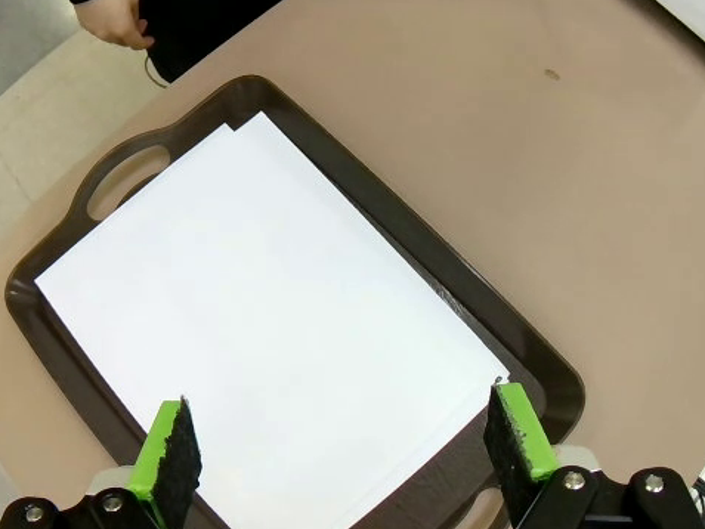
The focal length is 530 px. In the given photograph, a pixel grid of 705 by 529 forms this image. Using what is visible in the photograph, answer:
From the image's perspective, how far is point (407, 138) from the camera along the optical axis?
449 millimetres

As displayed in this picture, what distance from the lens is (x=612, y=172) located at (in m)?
0.456

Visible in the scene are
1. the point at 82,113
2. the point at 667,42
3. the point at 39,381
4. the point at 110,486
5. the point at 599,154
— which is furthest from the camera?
the point at 82,113

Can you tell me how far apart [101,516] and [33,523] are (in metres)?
0.013

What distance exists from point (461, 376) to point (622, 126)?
29.7 cm

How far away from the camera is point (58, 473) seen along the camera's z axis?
1.175ft

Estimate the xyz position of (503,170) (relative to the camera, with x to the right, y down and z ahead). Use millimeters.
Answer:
(132, -81, 448)

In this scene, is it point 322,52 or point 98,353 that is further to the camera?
point 322,52

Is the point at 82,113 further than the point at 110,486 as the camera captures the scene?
Yes

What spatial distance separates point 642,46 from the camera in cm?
50.1

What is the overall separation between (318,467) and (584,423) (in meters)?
0.218

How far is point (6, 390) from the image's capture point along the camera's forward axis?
370 millimetres

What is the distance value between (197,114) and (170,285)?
0.146 metres

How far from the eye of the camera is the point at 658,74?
0.492m

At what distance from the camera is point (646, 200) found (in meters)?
0.452

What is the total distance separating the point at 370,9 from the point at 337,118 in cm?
13.3

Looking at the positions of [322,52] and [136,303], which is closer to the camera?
[136,303]

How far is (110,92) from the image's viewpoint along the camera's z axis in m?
1.460

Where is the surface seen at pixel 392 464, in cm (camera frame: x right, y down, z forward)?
(3.1, 14.9, 37.8)

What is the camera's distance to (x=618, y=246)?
43.8 centimetres

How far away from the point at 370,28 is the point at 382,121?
0.346 feet

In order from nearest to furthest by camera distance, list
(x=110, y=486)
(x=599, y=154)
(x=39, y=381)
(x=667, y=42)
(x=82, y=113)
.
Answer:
(x=110, y=486), (x=39, y=381), (x=599, y=154), (x=667, y=42), (x=82, y=113)

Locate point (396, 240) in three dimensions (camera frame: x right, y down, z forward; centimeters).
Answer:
(3.5, -1.9, 42.0)
